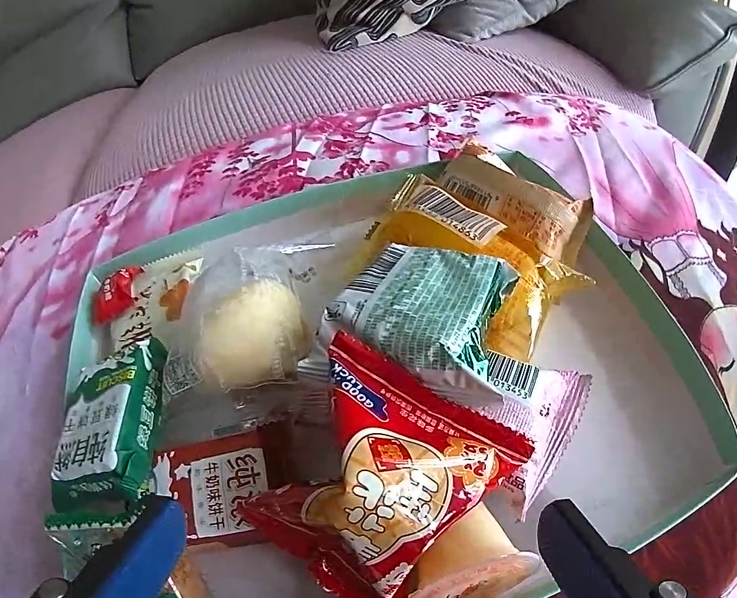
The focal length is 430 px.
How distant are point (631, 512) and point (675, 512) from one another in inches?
0.88

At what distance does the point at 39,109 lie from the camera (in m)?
0.67

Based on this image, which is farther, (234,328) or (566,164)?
(566,164)

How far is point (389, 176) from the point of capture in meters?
0.25

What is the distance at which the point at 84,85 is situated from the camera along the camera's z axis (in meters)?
0.70

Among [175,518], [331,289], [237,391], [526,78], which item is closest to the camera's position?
[175,518]

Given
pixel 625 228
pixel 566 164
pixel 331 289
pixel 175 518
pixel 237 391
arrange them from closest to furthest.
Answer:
pixel 175 518 → pixel 237 391 → pixel 331 289 → pixel 625 228 → pixel 566 164

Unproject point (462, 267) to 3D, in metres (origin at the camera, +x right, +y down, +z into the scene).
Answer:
(0.035, -0.012, 0.155)

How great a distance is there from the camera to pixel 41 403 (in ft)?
0.66

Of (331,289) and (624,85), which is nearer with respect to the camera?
(331,289)

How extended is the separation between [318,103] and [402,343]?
1.172ft

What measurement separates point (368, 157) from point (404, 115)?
8.0cm

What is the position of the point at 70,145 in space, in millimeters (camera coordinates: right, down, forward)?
(-473, -276, 533)

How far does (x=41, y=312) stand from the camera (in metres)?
0.25

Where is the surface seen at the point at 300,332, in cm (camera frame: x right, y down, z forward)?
(-2.7, 1.3, 16.5)

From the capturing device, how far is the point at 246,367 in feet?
0.50

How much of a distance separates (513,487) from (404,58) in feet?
1.56

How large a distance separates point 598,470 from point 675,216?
0.713ft

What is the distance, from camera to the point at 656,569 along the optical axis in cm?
11.9

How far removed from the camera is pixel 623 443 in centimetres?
15.6

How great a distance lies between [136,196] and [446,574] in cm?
36.2

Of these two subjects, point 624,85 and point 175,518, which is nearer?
point 175,518

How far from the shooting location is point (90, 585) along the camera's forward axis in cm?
5.4
